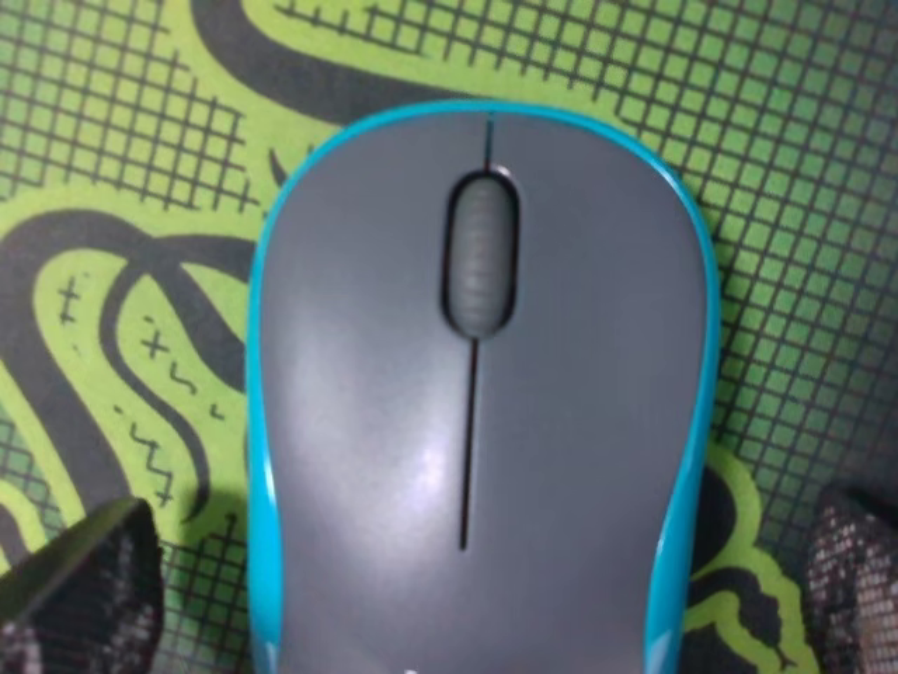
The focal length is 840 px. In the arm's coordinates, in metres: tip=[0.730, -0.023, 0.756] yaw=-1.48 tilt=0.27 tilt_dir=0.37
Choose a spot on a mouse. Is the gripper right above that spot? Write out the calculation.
Mouse: pixel (477, 406)
Where the gripper would land: (478, 559)
Error right in the picture: about 0.001 m
Error up in the picture: about 0.025 m
Picture right, in the arm's axes = (cos(yaw), sin(yaw)) = (cos(-1.48), sin(-1.48)) = (0.091, -0.996)
Picture up, in the arm's axes = (-sin(yaw), cos(yaw)) = (0.996, 0.091)
Move = error right * picture right + error up * picture up = 0.001 * (0.091, -0.996) + 0.025 * (0.996, 0.091) = (0.025, 0.001) m
Goal = tip + move = (0.730, -0.023) + (0.025, 0.001) = (0.755, -0.022) m
Length of the move = sqrt(0.025^2 + 0.001^2) = 0.025 m
Lined up (within 0.02 m)? 0.025 >= 0.02, so no
